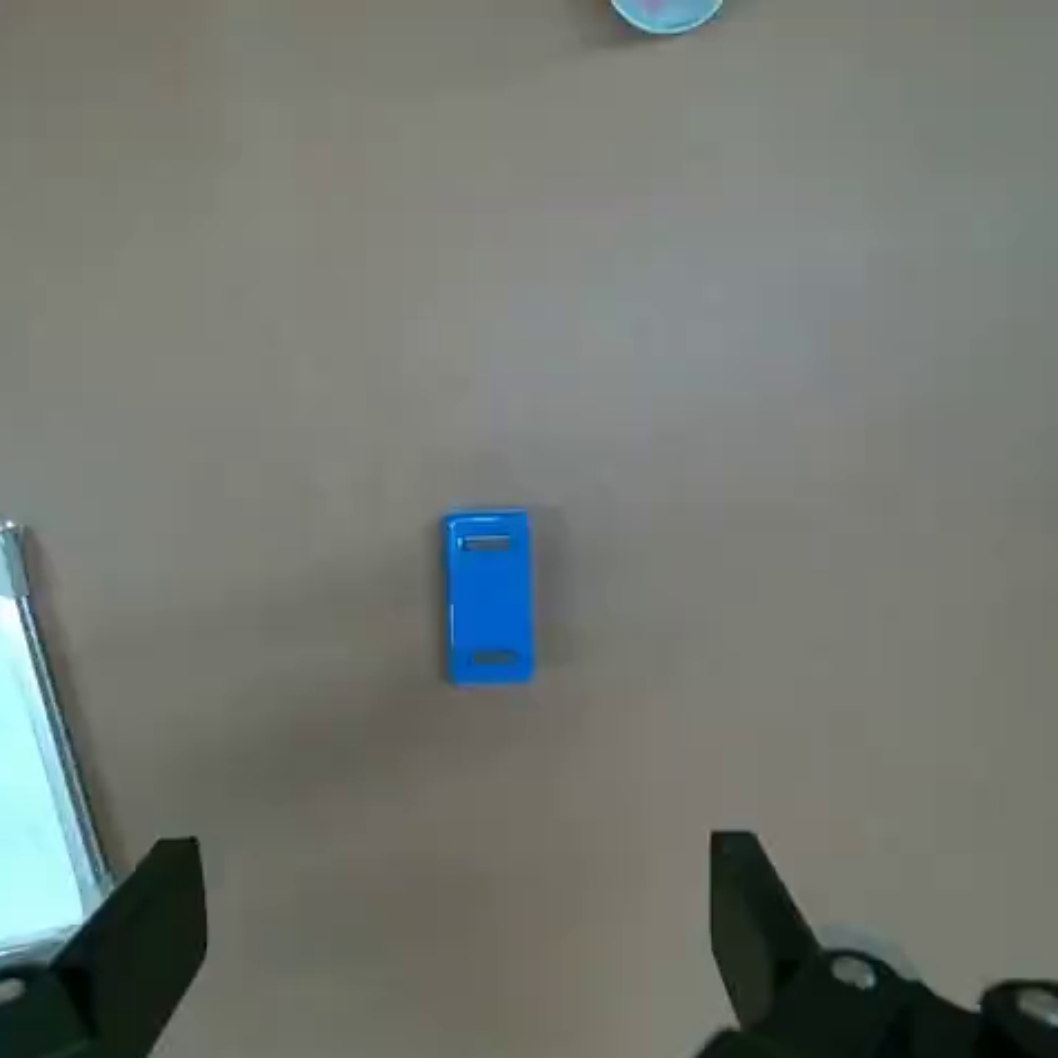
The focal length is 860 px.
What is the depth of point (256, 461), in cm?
56.5
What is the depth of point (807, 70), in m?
0.532
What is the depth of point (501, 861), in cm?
59.3
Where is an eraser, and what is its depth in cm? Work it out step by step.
Location: (490, 594)
Opposite edges: (486, 509), (493, 684)
Size in the image = √((493 - 486)² + (684 - 509)²) = 175 px
Physical size ≈ 11.2 cm
Distance = focal length · physical size / size in the image = 860 · 11.2 / 175 = 55.0 cm
